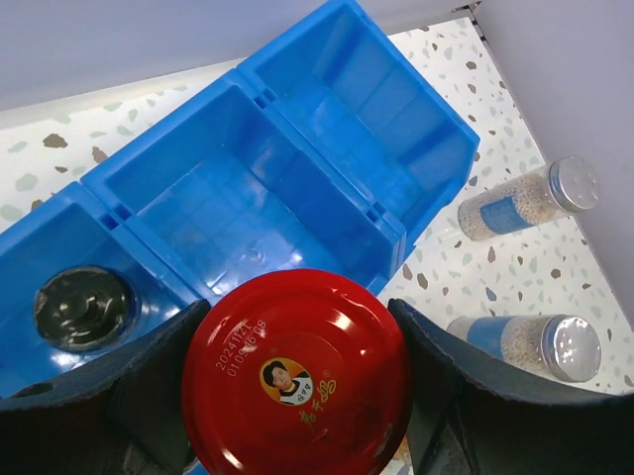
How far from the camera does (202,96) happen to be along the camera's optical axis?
30.6 centimetres

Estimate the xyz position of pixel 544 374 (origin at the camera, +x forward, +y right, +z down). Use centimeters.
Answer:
(34.2, 19.8, 12.0)

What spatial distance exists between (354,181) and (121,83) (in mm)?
278

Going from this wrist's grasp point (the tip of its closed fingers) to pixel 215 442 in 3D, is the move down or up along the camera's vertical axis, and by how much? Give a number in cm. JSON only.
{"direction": "down", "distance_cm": 2.8}

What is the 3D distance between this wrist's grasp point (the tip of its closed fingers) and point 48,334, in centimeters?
19.2

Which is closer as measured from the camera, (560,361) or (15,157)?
(560,361)

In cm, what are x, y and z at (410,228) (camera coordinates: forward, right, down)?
(42.4, 9.6, -1.4)

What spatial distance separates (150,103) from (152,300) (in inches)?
8.45

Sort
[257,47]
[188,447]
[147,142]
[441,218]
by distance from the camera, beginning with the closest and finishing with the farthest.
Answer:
[188,447] < [147,142] < [257,47] < [441,218]

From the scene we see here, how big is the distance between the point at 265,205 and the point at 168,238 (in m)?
0.105

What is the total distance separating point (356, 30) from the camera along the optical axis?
390mm

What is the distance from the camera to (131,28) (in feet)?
1.151

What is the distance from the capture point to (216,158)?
1.350 ft

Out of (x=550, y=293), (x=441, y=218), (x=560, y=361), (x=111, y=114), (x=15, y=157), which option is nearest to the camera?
(x=560, y=361)

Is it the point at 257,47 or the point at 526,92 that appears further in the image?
the point at 526,92

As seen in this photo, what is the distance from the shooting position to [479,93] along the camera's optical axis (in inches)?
22.35

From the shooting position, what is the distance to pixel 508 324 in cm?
38.4

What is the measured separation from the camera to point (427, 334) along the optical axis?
0.336 ft

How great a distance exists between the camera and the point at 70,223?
0.272 metres

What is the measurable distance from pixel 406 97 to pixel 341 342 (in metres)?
0.361

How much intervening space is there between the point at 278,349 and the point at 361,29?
37.4 cm

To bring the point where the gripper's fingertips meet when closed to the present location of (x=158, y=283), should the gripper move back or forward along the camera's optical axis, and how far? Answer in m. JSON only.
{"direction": "forward", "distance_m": 0.124}

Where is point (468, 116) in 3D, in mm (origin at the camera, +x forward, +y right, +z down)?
(550, 207, -178)

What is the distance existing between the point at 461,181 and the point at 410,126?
87 mm

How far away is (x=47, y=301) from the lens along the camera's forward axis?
24.0 centimetres

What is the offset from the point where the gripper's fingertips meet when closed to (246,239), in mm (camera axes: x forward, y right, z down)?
(257, -73, -25)
